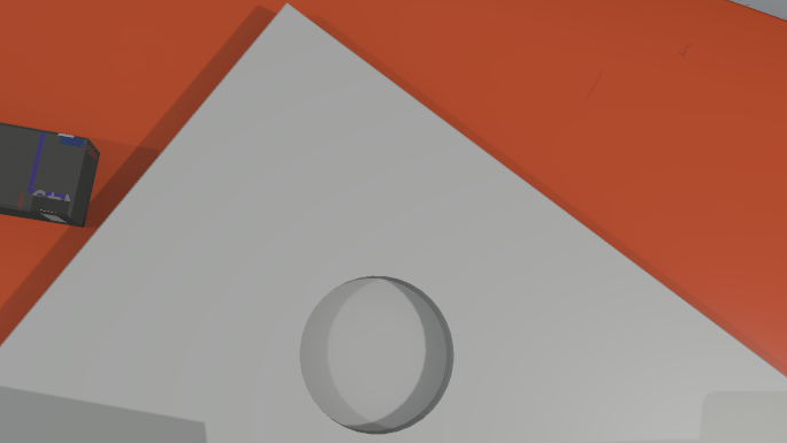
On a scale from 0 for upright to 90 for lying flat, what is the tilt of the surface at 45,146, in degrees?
90
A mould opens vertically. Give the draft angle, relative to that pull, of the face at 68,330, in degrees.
90
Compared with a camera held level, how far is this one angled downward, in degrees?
74
